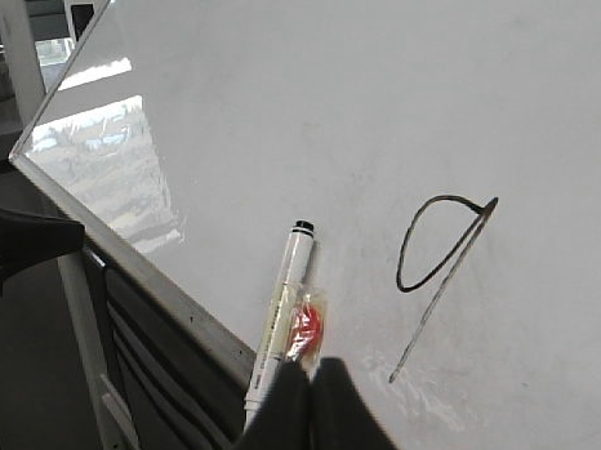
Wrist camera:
Estimate the distance from the camera to the stand post seen at 84,352. Report lengths in m. Just the number. 1.042
In this picture, how far from the camera is the marker seen at 280,312, in m? Just the number. 0.372
Which has more distance from the camera: point 484,381 or point 302,428? point 484,381
What depth does the camera see point 298,289 at, in m? Just the number. 0.382
Can you tell how far point 480,352 is from the camera, in m? Just the number. 0.296
the depth at point 546,298, in m? Just the number. 0.285
What's the range from the camera to point 503,329, in m? Just the number. 0.293
Give the depth of point 156,200 relative to the camera. Report lengths in m. Just the number. 0.562
